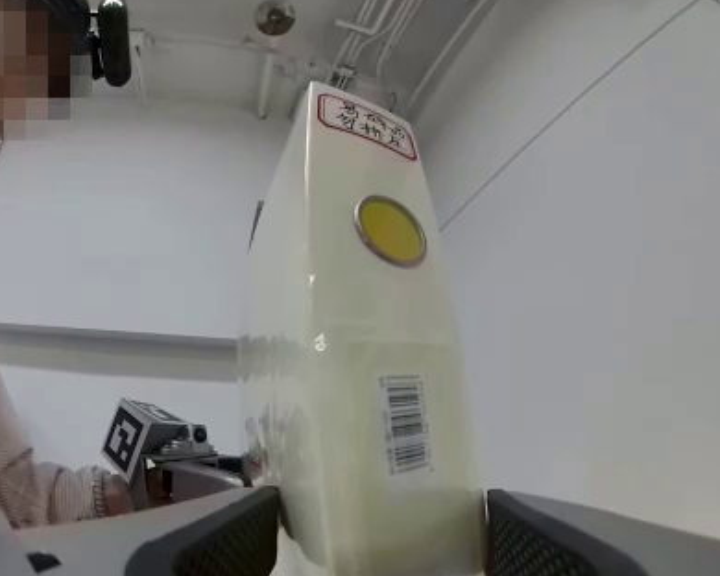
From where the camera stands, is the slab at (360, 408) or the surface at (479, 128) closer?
the slab at (360, 408)
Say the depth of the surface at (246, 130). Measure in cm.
around 156.2 cm
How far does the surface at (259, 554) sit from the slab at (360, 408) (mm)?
around 71 mm
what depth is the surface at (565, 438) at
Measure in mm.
around 631 mm
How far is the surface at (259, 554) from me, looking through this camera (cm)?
around 7.1 cm
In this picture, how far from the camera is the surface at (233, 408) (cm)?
around 104.0 cm
